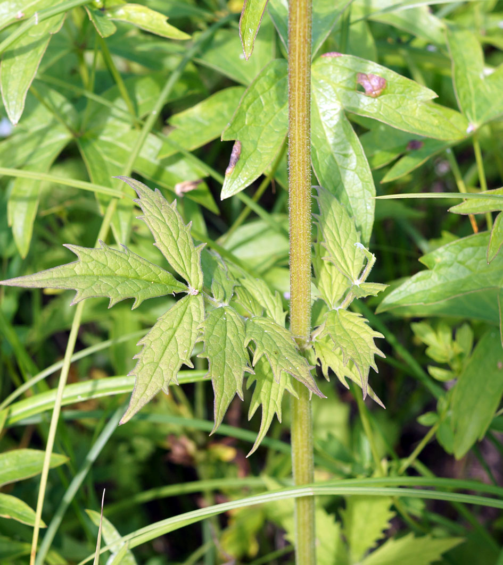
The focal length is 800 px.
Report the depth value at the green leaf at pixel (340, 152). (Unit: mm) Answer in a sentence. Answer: Looking through the camera, the green leaf at pixel (340, 152) is about 287 mm away.
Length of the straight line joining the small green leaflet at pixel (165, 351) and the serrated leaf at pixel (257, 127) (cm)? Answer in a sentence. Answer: A straight line from the small green leaflet at pixel (165, 351) to the serrated leaf at pixel (257, 127) would be 9.4 cm long.
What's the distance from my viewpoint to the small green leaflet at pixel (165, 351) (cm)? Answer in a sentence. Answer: The small green leaflet at pixel (165, 351) appears at a camera distance of 23.6 cm.
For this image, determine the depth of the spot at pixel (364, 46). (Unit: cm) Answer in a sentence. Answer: From where the picture was taken, the spot at pixel (364, 46) is about 36.2 cm away.
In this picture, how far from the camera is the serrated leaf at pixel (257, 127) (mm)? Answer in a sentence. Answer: The camera is separated from the serrated leaf at pixel (257, 127) by 285 mm.
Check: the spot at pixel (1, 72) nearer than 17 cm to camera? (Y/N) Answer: N
